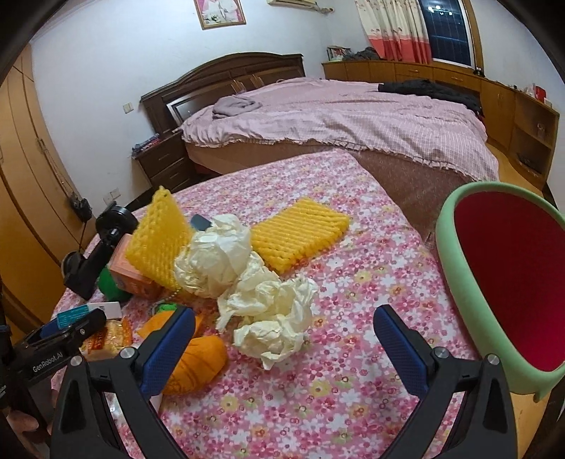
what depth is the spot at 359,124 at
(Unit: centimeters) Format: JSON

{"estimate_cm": 60.2}

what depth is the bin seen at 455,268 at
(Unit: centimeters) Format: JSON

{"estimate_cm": 11.8}

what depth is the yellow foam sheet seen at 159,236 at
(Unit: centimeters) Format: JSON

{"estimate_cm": 16.4}

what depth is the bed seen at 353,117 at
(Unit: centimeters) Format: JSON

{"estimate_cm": 63.0}

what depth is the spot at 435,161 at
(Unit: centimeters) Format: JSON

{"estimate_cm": 43.1}

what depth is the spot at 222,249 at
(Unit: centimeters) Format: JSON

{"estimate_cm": 13.6}

